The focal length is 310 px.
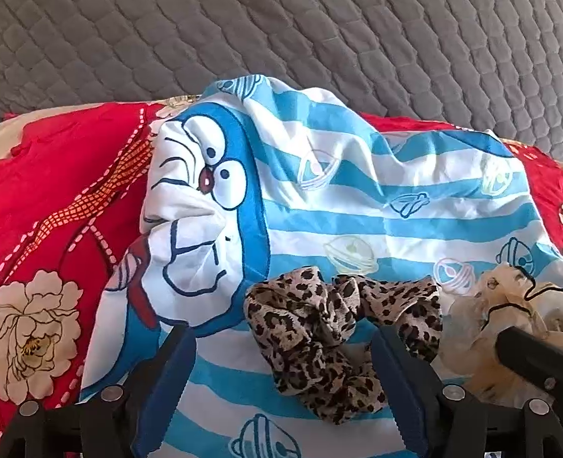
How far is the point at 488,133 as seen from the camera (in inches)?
7.81

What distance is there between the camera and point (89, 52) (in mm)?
349

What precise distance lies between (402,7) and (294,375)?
484mm

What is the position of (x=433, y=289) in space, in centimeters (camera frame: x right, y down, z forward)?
(7.3, 2.8, 13.4)

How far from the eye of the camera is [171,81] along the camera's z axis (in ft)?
1.321

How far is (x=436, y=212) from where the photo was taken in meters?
0.234

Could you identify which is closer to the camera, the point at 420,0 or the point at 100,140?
the point at 100,140

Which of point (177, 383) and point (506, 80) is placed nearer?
point (177, 383)

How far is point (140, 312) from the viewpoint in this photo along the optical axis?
5.28 inches

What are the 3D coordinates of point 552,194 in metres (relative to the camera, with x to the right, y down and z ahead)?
(0.347, -0.051, 0.287)

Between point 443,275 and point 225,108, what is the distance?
19.0cm

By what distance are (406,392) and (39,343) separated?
0.190 metres

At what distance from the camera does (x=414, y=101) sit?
0.439 meters

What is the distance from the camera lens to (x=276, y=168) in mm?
208

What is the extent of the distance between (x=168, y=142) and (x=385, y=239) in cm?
16.4

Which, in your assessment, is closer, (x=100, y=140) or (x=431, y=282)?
(x=431, y=282)

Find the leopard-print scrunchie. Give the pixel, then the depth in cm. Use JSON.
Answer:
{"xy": [336, 335], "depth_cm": 13.5}

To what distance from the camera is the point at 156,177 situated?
0.163 m
